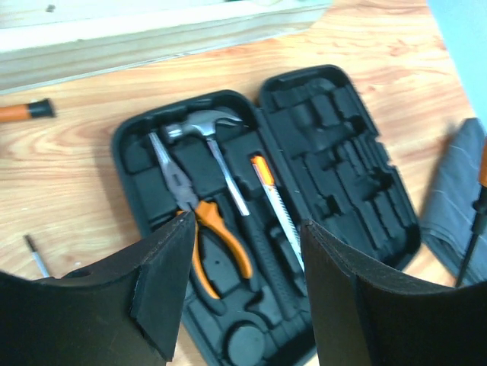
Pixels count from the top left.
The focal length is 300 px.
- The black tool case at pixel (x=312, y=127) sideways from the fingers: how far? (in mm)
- I'd say 71 mm right.
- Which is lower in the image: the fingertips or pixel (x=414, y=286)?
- Pixel (x=414, y=286) is lower in the image.
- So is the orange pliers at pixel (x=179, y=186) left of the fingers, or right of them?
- Confirmed: left.
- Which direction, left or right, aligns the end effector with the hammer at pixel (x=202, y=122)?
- Left, judging by the image.
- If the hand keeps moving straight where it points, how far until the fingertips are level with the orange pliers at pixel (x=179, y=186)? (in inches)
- About 3.1 in.
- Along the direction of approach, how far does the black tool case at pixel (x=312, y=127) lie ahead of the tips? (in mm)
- That'd be 194 mm.
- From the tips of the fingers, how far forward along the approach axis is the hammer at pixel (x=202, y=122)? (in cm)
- About 13.8 cm.
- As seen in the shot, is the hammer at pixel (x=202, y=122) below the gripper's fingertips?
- No.
